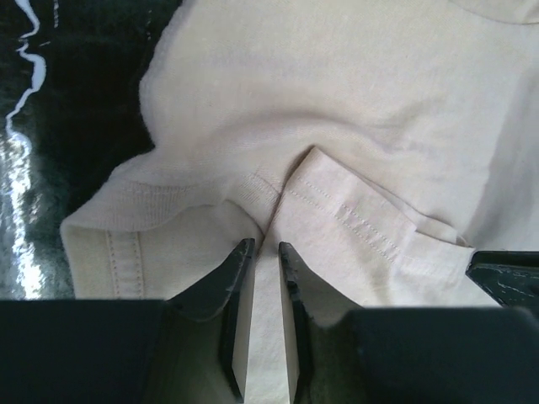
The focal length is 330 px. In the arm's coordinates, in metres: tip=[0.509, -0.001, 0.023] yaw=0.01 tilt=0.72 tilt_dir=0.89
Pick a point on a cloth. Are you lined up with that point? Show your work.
Cloth: pixel (360, 132)
Where the gripper would land if lowered straight down: (261, 243)
Error right in the image ≈ 0.051 m
Error up in the image ≈ 0.049 m
Image right, in the arm's axes = (cos(yaw), sin(yaw)) = (cos(0.01), sin(0.01)) = (1.000, 0.010)
Image up, in the arm's axes = (-sin(yaw), cos(yaw)) = (-0.010, 1.000)
Move = error right * image right + error up * image up = 0.051 * (1.000, 0.010) + 0.049 * (-0.010, 1.000) = (0.051, 0.050) m
New position = tip + move = (0.509, -0.001) + (0.051, 0.050) = (0.560, 0.049) m
Length of the move = sqrt(0.051^2 + 0.050^2) = 0.071 m
Lined up (within 0.02 m)? 0.071 >= 0.02, so no
